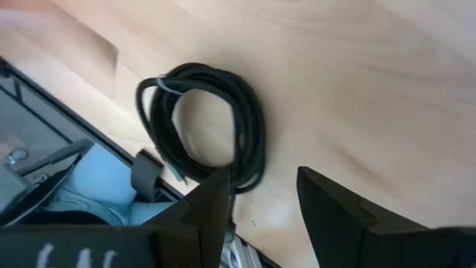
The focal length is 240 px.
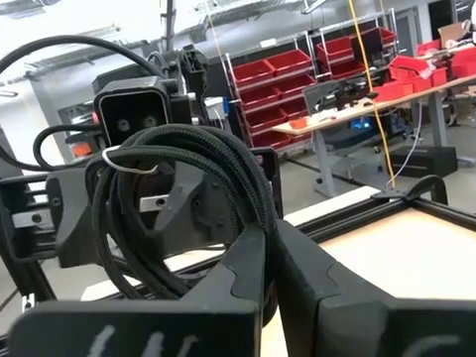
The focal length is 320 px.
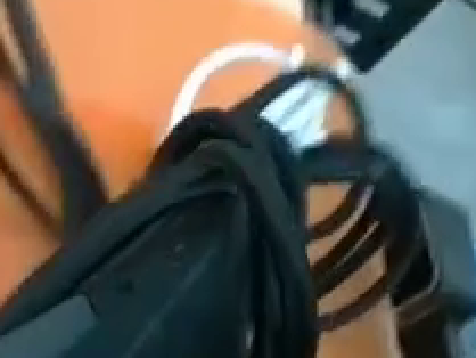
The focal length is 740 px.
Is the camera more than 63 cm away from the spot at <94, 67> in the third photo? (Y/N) N
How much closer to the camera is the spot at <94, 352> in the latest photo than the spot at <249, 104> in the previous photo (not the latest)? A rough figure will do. 360 cm
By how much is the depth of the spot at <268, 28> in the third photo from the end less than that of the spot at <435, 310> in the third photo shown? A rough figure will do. 13 cm
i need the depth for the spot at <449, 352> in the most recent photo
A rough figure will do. 25 cm
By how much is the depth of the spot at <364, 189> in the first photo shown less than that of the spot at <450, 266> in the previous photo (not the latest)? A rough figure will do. 31 cm
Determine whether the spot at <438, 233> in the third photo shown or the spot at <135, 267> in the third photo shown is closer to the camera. The spot at <135, 267> in the third photo shown
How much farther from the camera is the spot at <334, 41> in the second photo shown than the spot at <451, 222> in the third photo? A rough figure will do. 349 cm
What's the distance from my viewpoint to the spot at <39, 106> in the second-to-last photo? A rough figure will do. 405 cm
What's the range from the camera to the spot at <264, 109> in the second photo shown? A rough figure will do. 369 cm
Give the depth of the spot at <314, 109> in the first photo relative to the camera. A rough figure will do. 13 cm
